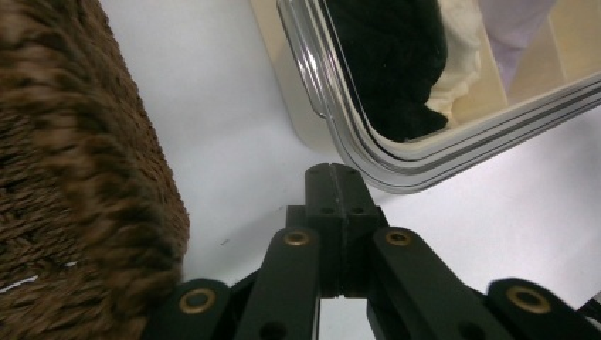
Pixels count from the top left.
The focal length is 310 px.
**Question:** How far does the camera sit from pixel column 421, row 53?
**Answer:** 13.4 cm

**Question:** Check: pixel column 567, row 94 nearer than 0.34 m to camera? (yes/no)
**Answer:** yes

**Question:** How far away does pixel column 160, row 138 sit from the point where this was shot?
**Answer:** 15.8 cm

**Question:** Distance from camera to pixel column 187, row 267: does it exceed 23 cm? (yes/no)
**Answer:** no

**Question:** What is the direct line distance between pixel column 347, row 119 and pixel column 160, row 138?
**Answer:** 10.3 cm

